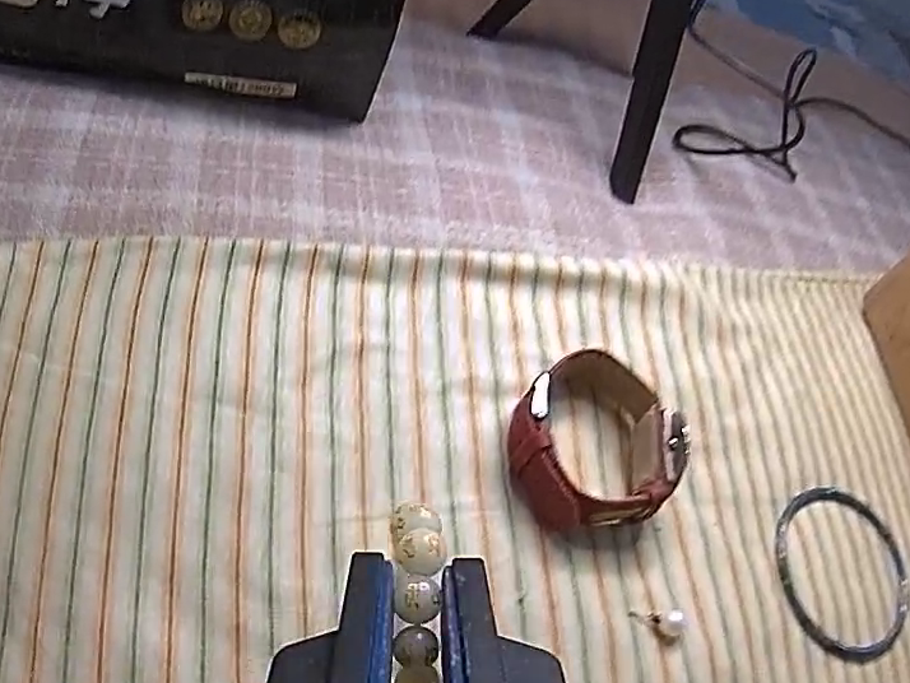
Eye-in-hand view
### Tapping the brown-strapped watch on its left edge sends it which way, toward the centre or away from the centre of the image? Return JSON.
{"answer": "away from the centre"}

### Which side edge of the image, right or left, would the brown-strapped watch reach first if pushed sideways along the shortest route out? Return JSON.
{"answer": "right"}

